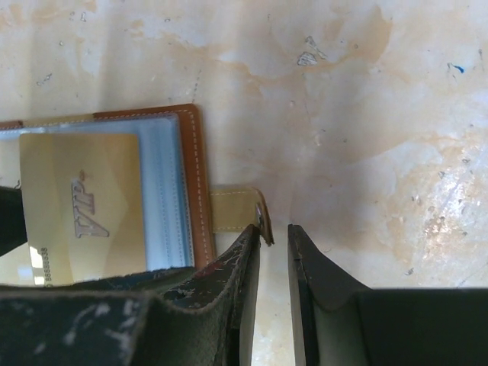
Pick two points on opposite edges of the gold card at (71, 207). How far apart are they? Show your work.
Actual span ≈ 5.6 cm
Edges: (25, 210), (141, 203)
Span in the image = sqrt((141 - 25)^2 + (210 - 203)^2) = 116 px
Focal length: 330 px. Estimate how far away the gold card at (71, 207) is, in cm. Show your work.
Depth = focal length * actual span / span in the image = 330 * 5.6 / 116 = 15.9 cm
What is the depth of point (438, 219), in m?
0.14
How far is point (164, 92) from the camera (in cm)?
15.6
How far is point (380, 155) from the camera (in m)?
0.14
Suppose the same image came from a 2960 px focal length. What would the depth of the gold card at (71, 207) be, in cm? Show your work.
Depth = focal length * actual span / span in the image = 2960 * 5.6 / 116 = 142.9 cm
